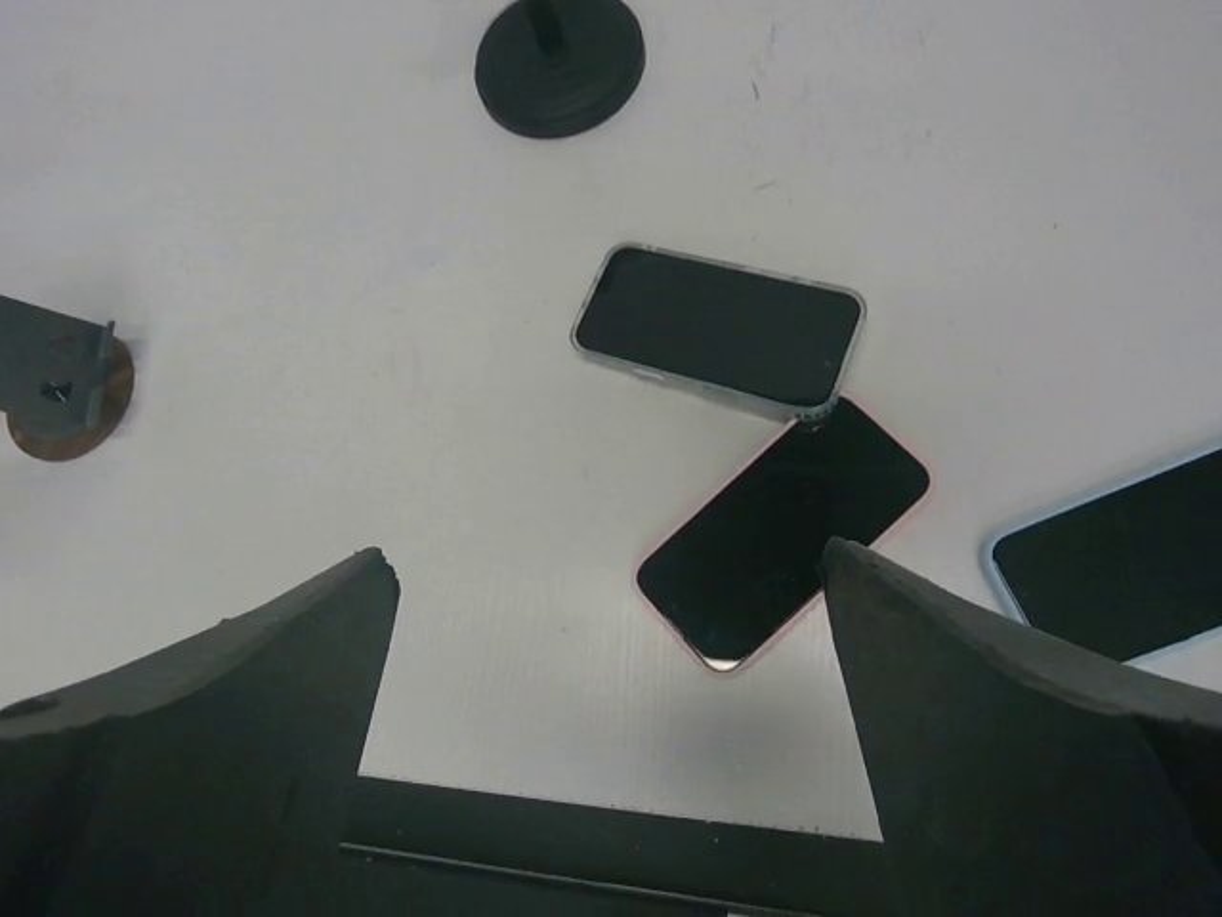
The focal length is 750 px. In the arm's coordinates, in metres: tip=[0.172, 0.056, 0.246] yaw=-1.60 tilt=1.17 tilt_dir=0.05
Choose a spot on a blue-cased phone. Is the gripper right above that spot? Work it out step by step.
Blue-cased phone: pixel (1117, 558)
Where the gripper would land: (696, 630)
Gap right in the image ≈ 0.190 m
Gap up in the image ≈ 0.028 m
Image right, in the arm's axes = (cos(yaw), sin(yaw)) = (cos(-1.60), sin(-1.60)) = (-0.029, -1.000)
Image up, in the arm's axes = (-sin(yaw), cos(yaw)) = (1.000, -0.029)
Move = gap right × image right + gap up × image up = 0.190 × (-0.029, -1.000) + 0.028 × (1.000, -0.029) = (0.022, -0.191) m
Target = tip + move = (0.172, 0.056) + (0.022, -0.191) = (0.194, -0.135) m
Distance to move = √(0.022² + (-0.191)²) = 0.192 m
Lined up (within 0.02 m)? 0.192 ≥ 0.02, so no
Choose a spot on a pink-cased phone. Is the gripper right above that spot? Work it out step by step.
Pink-cased phone: pixel (783, 533)
Where the gripper would land: (696, 630)
Gap right in the image ≈ 0.044 m
Gap up in the image ≈ 0.044 m
Image right, in the arm's axes = (cos(yaw), sin(yaw)) = (cos(-1.60), sin(-1.60)) = (-0.029, -1.000)
Image up, in the arm's axes = (-sin(yaw), cos(yaw)) = (1.000, -0.029)
Move = gap right × image right + gap up × image up = 0.044 × (-0.029, -1.000) + 0.044 × (1.000, -0.029) = (0.043, -0.045) m
Target = tip + move = (0.172, 0.056) + (0.043, -0.045) = (0.215, 0.011) m
Distance to move = √(0.043² + (-0.045)²) = 0.062 m
Lined up (within 0.02 m)? 0.062 ≥ 0.02, so no
